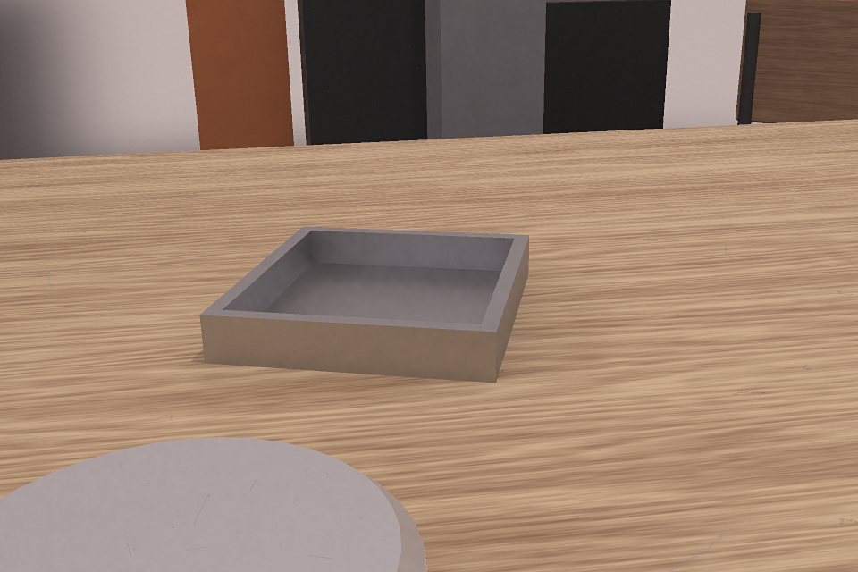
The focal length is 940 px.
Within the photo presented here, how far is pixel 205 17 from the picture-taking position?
2214 millimetres

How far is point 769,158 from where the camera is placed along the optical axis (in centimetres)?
59.6

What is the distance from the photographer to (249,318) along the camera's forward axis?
0.302 meters

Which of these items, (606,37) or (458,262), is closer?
(458,262)

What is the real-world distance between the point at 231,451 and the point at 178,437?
0.085 meters

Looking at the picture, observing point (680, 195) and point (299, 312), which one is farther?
point (680, 195)

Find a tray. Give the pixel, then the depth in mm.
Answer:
[379, 290], 366 mm

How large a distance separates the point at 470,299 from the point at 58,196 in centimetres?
29.6

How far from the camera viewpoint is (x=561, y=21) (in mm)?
3250

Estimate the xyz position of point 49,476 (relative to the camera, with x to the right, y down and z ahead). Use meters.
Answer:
(-0.071, 0.036, 0.177)

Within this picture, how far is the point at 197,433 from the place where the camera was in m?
0.265

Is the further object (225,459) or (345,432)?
(345,432)

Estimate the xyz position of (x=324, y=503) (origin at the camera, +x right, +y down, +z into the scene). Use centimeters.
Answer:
(-1.8, 3.9, 16.7)

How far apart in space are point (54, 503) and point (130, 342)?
0.546 feet

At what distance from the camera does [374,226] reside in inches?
18.27

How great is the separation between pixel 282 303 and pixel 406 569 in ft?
0.704

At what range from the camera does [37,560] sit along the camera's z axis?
15.2 centimetres

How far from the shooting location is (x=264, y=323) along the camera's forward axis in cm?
30.2
